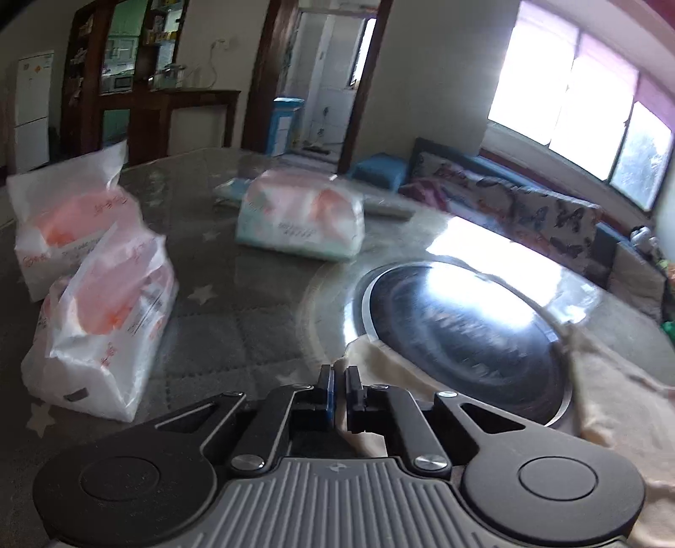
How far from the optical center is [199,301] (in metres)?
0.23

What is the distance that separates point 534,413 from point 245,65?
2514mm

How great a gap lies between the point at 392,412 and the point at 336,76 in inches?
172.90

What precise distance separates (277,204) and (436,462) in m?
0.27

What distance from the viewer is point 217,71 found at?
5.935ft

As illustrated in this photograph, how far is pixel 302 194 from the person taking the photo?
289 millimetres

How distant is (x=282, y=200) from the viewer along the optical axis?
11.21 inches

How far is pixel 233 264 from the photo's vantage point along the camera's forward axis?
11.18 inches

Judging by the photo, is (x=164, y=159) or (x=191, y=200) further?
(x=164, y=159)

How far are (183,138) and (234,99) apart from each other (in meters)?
0.57

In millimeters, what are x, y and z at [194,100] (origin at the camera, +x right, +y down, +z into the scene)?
(-909, -1237, 1526)

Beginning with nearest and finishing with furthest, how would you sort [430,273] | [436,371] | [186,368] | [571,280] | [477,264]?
[186,368]
[436,371]
[430,273]
[477,264]
[571,280]

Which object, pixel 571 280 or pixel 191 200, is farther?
pixel 571 280

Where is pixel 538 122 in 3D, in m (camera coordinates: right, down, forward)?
(1.722, -1.498, 1.971)

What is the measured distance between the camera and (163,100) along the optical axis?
1.32 m

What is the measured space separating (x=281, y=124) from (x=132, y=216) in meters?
3.27

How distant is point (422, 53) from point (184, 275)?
203.6 centimetres

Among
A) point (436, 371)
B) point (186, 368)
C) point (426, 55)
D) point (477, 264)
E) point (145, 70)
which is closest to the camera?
point (186, 368)

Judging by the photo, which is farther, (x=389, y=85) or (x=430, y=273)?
(x=389, y=85)

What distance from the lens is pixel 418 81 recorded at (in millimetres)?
1573

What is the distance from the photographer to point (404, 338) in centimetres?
25.6

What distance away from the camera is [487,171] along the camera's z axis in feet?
5.37

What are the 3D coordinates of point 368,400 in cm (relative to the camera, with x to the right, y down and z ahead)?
(1.1, 3.9, 11.3)
